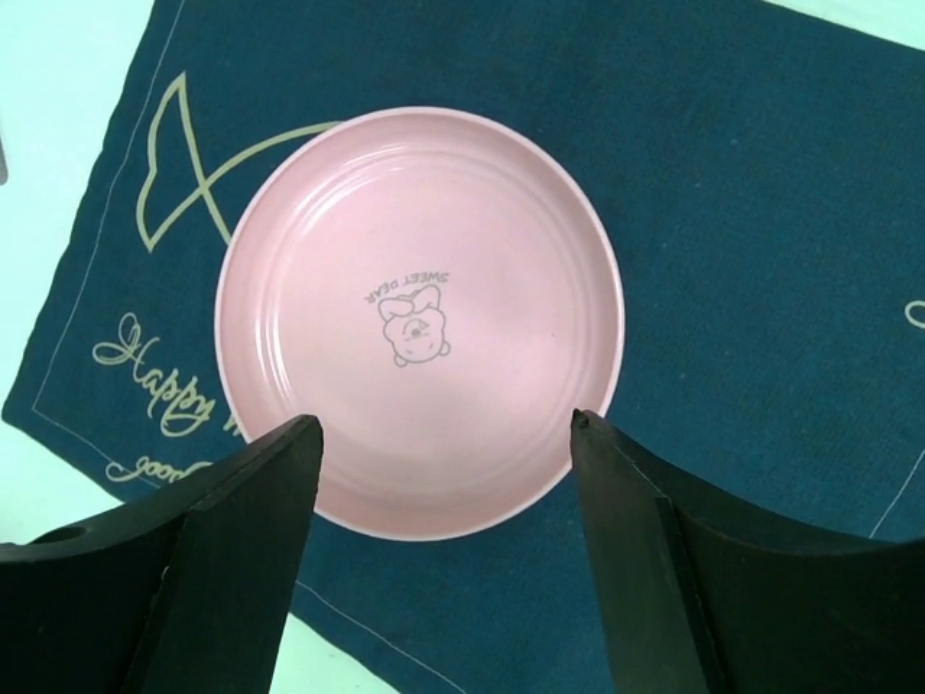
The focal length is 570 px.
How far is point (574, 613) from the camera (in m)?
0.27
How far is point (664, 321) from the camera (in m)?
0.25
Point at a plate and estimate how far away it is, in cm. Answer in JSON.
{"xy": [422, 295], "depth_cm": 28.1}
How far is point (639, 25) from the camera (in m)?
0.26
